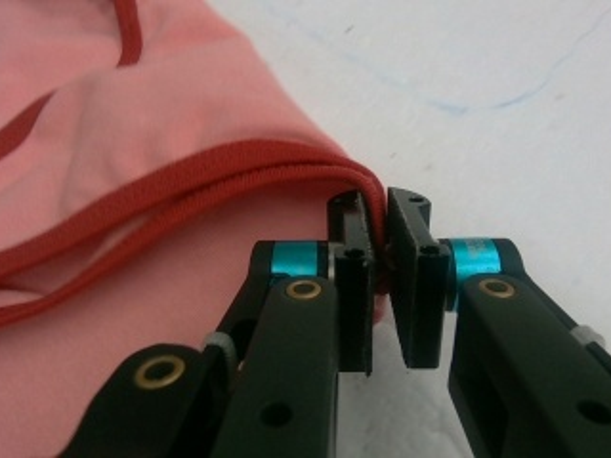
Q1. Find the red-edged fabric and give the pixel. Answer skip if you can't see it.
A1. (168, 182)

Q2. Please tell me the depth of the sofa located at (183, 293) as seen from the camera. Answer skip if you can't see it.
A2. skip

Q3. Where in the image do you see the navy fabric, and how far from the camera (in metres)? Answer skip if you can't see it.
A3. skip

